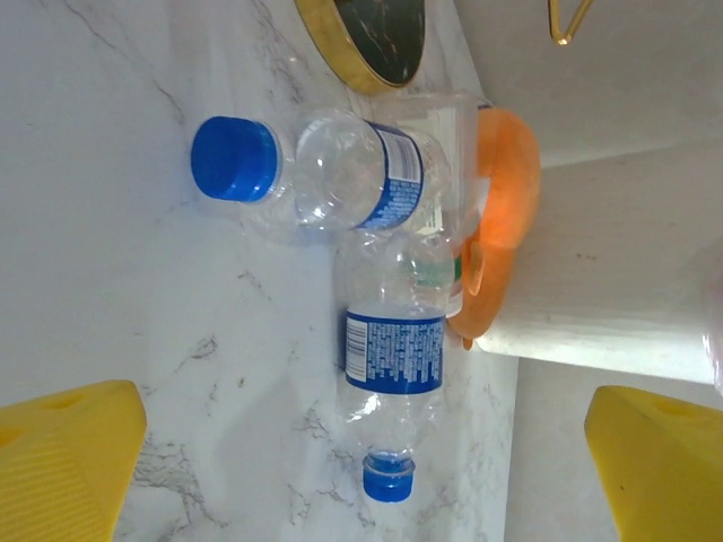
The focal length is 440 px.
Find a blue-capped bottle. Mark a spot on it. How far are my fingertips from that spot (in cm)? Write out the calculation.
Where the fingertips would meet: pixel (364, 406), depth ≈ 9.5 cm
Blue-capped bottle: pixel (332, 169), depth ≈ 18.3 cm
Forward = object depth - fingertip depth = 18.3 - 9.5 = 8.8 cm
Right of the fingertips ≈ -1.2 cm
Down from the fingertips ≈ -7.1 cm
Total distance = √(forward² + right² + down²) = √(8.8² + (-1.2)² + (-7.1)²) = 11.4 cm
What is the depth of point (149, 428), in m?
0.159
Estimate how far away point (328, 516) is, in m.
0.254
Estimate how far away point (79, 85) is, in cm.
13.8
